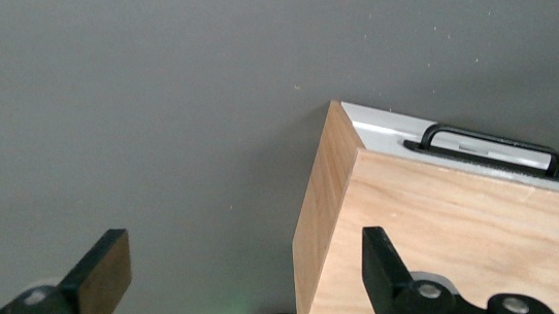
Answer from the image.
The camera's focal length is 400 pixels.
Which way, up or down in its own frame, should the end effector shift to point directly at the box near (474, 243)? down
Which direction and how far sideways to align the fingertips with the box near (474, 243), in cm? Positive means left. -22.8
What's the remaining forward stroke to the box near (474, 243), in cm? 25.5
